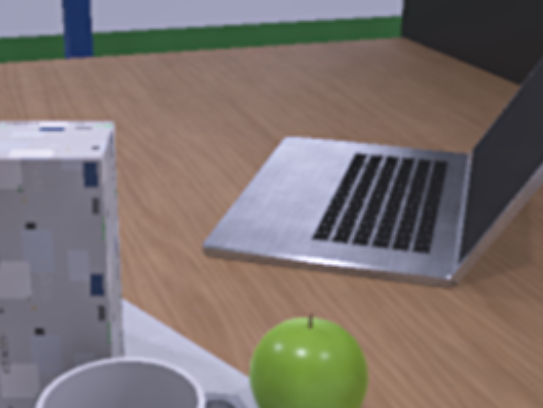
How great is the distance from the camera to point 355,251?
826 mm

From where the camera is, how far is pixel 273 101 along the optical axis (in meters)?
1.338

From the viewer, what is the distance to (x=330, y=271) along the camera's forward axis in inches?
31.78

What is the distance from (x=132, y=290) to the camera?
2.529 feet

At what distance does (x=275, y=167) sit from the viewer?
103.3 cm

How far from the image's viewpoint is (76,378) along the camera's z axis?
476mm

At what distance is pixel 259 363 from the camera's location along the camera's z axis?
0.570m

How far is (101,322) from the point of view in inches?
19.26
